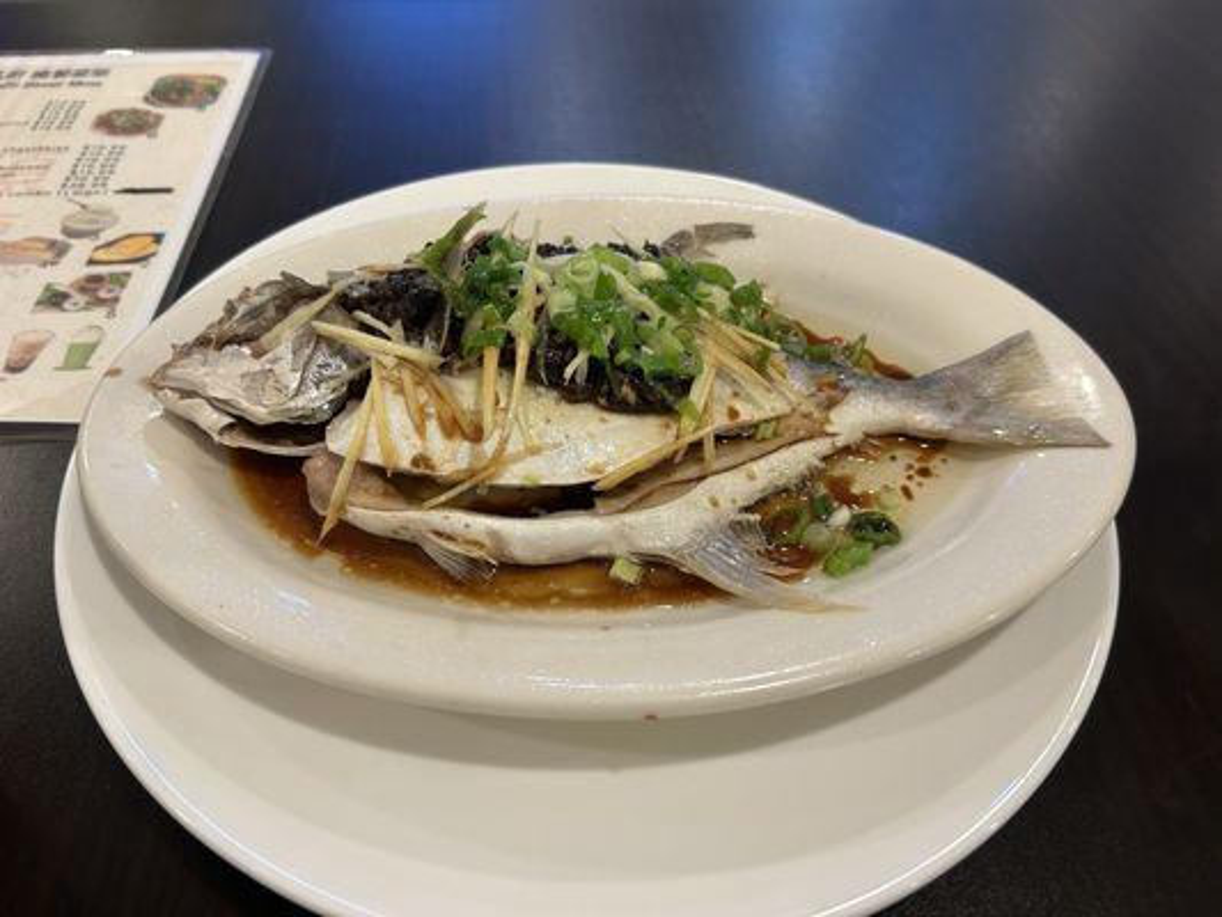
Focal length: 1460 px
The spot at (205, 753) lies at a distance from the fish body at (572, 402) of about 6.0in.
The distance from the camera to the fish body at (572, 402) comes out to 18.1in.
The spot at (342, 409) is at a depth of 18.4in.
The distance from the spot at (1175, 328) to the spot at (342, 409) is 13.7in.
From the viewpoint of this photo, the spot at (695, 592) is 17.5in away.
The image puts the spot at (1175, 328) at a depth of 23.7in.
